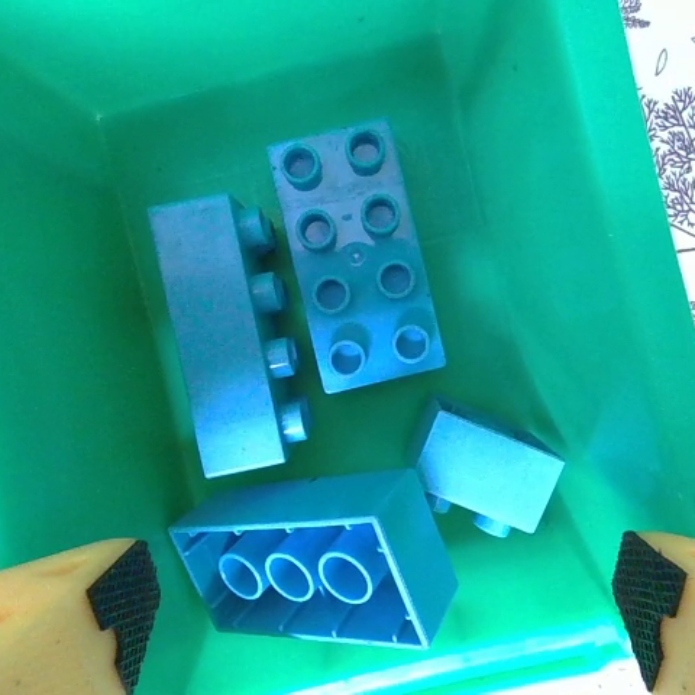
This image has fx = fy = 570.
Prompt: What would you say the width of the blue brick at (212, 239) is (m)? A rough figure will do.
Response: around 0.02 meters

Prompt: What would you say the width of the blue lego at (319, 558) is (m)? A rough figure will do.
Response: around 0.03 meters

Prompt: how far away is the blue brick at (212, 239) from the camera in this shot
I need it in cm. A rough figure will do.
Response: around 13 centimeters

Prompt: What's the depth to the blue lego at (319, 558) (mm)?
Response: around 114 millimeters

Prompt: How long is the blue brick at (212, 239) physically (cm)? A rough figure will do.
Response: around 6 centimeters

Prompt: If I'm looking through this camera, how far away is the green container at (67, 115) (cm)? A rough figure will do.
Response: around 14 centimeters

